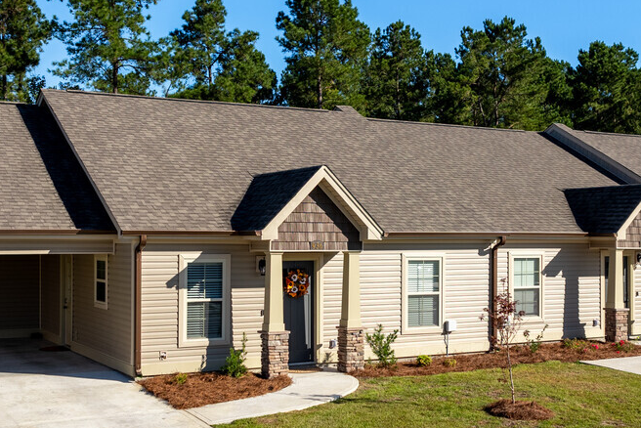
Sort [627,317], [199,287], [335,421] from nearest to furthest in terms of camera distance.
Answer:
1. [335,421]
2. [199,287]
3. [627,317]

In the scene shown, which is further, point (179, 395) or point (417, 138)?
point (417, 138)

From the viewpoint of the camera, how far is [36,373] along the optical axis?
1618 centimetres

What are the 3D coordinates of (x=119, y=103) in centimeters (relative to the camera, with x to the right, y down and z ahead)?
(-476, -263, 2093)

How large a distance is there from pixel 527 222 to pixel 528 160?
4.77 metres

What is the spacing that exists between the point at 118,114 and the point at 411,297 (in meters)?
8.02

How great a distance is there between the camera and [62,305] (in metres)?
19.7

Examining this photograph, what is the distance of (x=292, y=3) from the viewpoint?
45.4 metres

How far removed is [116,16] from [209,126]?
79.9 feet

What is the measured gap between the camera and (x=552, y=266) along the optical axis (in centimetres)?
1982

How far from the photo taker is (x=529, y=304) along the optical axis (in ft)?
64.0

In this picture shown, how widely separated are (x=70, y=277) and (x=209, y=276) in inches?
176

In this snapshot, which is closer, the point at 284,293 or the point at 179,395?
the point at 179,395

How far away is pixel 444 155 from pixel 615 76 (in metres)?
31.3

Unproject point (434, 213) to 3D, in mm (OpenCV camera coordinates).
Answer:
(2512, -10, 18751)

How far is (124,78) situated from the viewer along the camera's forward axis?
1696 inches

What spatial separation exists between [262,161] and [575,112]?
36824 millimetres

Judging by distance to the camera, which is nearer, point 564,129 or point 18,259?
point 18,259

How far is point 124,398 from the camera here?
1410cm

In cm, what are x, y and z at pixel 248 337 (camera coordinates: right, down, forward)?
(-137, 237, 1648)

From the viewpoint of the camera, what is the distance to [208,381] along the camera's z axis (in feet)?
49.9

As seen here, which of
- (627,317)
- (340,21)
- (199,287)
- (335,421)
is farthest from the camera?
(340,21)

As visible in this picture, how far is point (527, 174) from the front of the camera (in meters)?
22.7
